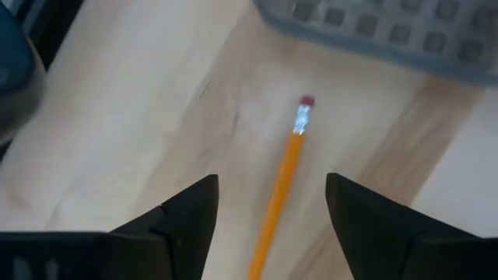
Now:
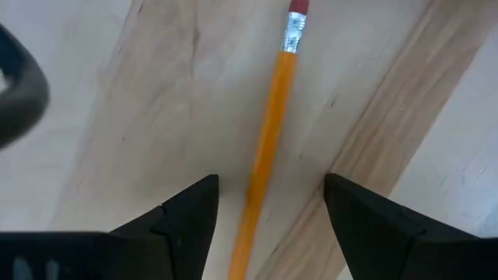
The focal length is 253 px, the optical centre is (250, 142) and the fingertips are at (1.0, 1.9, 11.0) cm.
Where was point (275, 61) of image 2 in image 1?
[288, 138]
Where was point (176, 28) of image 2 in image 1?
[222, 110]
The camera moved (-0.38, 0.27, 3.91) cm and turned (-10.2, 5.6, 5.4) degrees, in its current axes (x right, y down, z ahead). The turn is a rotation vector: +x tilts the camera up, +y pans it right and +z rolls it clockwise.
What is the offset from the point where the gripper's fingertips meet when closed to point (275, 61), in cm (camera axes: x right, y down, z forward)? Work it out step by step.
Same point in image 1: (288, 138)
Lens distortion: small
Corrected for the turn = (288, 138) rotated by (10.2, -5.6, -5.4) degrees = (261, 90)
Disparity in y = 90 - 61 = 29 px
Pixels from centre = 90 - 142 = -52 px
Depth = (focal length · move down - pixels from centre · move ahead) / disparity = (253 · 0.27 - (-52) · 3.91) / 29 = (68.31 - (-203.32)) / 29 = 271.63 / 29 = 9.4 cm
Right of the camera = (x - centre x) · depth / focal length = (275 - 250) · 9.4 / 253 = 0.9 cm
Down from the camera = (y - centre y) · depth / focal length = (61 - 142) · 9.4 / 253 = -3.0 cm
From the fingertips = (right, down, depth) - fingertips = (0.9, -3.0, 9.4) - (1.0, 1.9, 11.0) = (-0.1, -4.9, -1.6) cm
Between the fingers? no
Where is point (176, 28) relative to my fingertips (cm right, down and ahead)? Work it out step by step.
Same point in image 1: (222, 110)
Lens distortion: small
Corrected for the turn = (222, 110) rotated by (10.2, -5.6, -5.4) degrees = (190, 66)
Disparity in y = 66 - 28 = 38 px
Pixels from centre = 66 - 142 = -76 px
Depth = (focal length · move down - pixels from centre · move ahead) / disparity = (253 · 0.27 - (-76) · 3.91) / 38 = (68.31 - (-297.16)) / 38 = 365.47 / 38 = 9.6 cm
Right of the camera = (x - centre x) · depth / focal length = (176 - 250) · 9.6 / 253 = -2.8 cm
Down from the camera = (y - centre y) · depth / focal length = (28 - 142) · 9.6 / 253 = -4.3 cm
From the fingertips = (right, down, depth) - fingertips = (-2.8, -4.3, 9.6) - (1.0, 1.9, 11.0) = (-3.8, -6.2, -1.4) cm
Between the fingers? no
